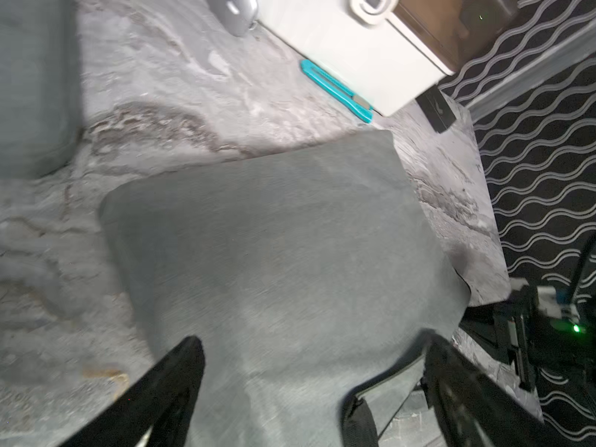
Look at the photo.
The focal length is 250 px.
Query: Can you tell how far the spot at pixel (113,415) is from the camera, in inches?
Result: Around 2.6 in
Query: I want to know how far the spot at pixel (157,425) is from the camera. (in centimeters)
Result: Around 7.9 cm
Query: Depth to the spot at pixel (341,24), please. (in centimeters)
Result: Around 32.1 cm
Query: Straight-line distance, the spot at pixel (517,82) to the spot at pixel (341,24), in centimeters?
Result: Around 60.6 cm
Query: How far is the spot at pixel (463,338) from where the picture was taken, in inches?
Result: Around 15.5 in
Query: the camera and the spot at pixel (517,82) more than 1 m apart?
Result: No
